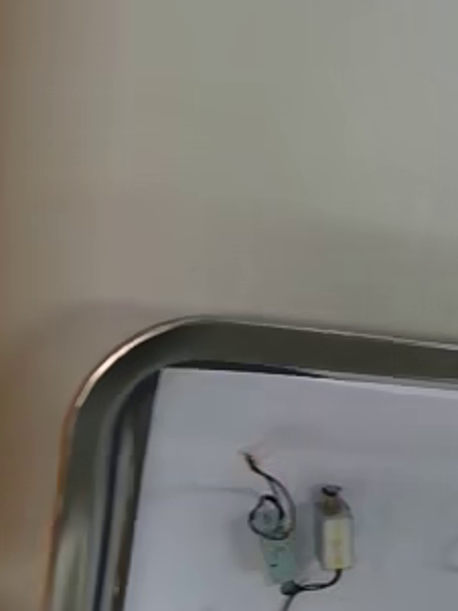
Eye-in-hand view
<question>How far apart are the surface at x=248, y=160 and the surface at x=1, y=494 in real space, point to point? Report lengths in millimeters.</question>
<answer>131 millimeters</answer>
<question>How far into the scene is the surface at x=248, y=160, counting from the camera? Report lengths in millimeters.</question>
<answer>244 millimeters</answer>
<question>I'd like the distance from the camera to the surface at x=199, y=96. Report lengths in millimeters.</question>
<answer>237 millimeters</answer>
